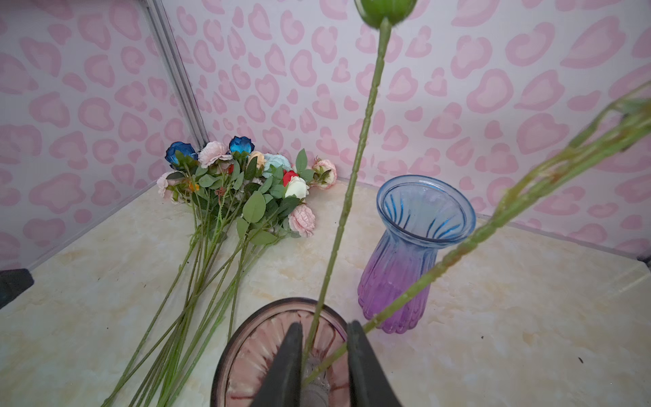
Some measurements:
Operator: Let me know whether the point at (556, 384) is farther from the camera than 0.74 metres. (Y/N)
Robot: N
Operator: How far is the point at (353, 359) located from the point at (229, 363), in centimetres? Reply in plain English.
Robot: The straight-line distance between the point at (353, 359) and the point at (229, 363) is 11.8 centimetres.
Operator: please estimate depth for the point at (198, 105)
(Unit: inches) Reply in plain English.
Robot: The point at (198, 105) has a depth from the camera of 28.8 inches.
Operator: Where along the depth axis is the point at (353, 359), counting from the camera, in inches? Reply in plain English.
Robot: The point at (353, 359) lies at roughly 2.8 inches from the camera.
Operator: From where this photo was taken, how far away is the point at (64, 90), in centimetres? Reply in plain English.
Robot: The point at (64, 90) lies at roughly 48.2 centimetres from the camera.
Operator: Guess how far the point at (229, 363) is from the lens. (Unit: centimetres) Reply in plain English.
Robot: The z-distance from the camera to the point at (229, 363) is 15.0 centimetres.
